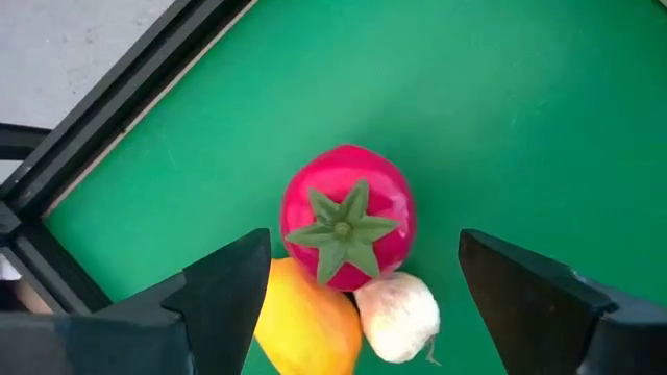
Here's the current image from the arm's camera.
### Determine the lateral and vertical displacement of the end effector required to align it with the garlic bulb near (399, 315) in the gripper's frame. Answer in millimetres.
21 mm right, 60 mm down

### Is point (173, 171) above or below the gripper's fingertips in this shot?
Above

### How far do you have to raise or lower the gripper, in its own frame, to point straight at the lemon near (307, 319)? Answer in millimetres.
61 mm down

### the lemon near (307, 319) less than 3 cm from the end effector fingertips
No

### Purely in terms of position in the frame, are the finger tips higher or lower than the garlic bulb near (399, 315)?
Higher

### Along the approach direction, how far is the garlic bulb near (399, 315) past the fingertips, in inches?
Roughly 1.6 in

